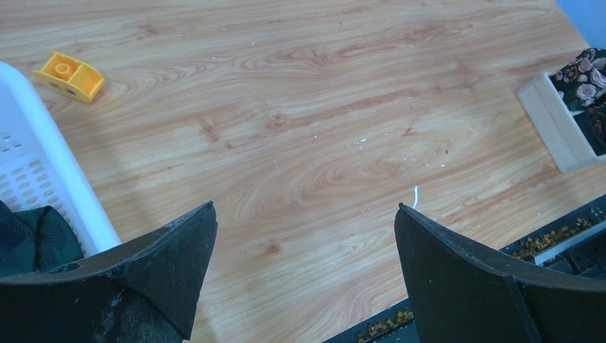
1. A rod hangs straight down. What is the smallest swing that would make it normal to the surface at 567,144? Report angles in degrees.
90
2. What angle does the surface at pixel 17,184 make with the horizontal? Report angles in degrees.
6
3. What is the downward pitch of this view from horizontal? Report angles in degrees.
67
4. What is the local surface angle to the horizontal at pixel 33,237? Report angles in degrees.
4
